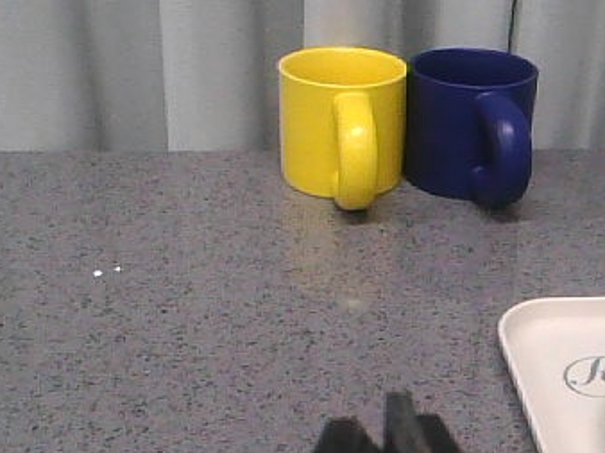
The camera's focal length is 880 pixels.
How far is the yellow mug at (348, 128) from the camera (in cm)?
60.1
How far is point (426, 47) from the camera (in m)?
0.66
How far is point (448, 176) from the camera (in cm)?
59.7
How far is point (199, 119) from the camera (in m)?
0.66
